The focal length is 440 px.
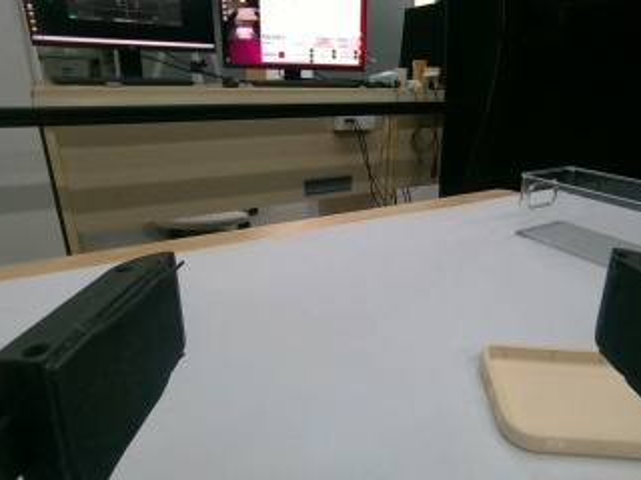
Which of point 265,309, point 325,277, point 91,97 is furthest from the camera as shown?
point 91,97

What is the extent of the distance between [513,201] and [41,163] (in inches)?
49.48

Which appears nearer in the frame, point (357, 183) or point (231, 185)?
point (231, 185)

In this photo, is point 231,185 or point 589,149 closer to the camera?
point 589,149

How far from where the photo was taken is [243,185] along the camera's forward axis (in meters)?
1.582

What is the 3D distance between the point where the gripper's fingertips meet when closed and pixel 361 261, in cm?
32.5

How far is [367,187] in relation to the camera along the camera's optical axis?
5.985ft

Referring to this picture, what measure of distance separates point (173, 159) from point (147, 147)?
0.086m

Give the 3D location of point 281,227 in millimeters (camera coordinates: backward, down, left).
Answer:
(-598, -18, 52)

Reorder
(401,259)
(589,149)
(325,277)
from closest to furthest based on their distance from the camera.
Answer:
(325,277) → (401,259) → (589,149)

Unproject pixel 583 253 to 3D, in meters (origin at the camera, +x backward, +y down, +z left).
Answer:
(-0.448, 0.014, -0.282)

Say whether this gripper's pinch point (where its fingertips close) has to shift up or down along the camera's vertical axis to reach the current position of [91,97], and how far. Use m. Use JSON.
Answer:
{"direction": "up", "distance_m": 0.414}

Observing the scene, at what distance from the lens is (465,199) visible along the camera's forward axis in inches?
26.88

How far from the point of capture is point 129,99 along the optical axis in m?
1.308

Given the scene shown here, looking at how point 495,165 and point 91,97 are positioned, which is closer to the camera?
point 91,97

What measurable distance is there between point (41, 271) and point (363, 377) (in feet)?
1.198

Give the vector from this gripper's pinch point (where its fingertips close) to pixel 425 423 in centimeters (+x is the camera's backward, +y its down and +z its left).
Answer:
(-11.8, 9.2, -4.1)

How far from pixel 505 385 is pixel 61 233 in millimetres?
1409

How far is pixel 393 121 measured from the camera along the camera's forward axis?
69.97 inches

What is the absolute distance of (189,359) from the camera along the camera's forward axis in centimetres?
29.0

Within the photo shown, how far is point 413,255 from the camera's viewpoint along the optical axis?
1.479 ft

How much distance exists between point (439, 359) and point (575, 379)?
84mm

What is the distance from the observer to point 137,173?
4.627 ft

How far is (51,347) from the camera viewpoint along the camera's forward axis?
0.058 meters

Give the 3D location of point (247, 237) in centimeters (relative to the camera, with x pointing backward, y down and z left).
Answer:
(-55.7, -0.4, 9.2)

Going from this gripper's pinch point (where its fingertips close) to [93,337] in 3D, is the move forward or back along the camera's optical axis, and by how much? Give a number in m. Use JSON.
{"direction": "back", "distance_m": 0.049}

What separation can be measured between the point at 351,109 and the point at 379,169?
0.556 meters
